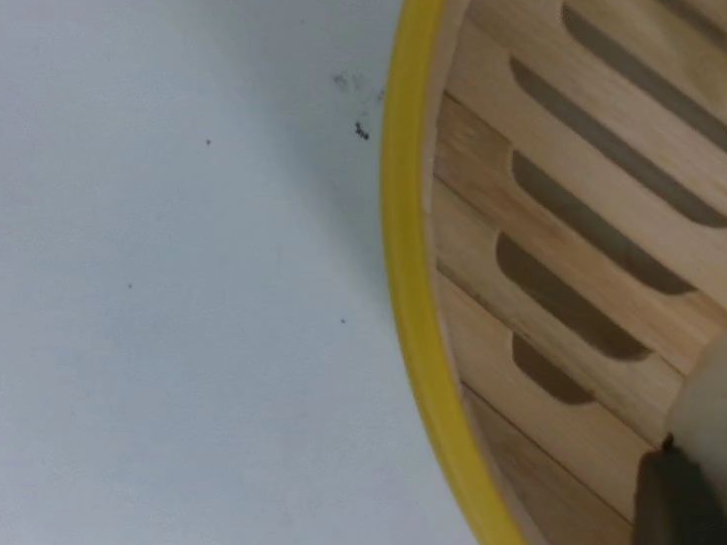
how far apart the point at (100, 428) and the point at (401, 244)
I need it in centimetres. 11.1
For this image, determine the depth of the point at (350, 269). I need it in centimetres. 21.5
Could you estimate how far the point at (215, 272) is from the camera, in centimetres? 22.3
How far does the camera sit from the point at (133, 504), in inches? 8.8
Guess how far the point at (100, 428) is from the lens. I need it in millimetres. 227
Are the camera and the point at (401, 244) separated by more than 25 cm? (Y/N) N
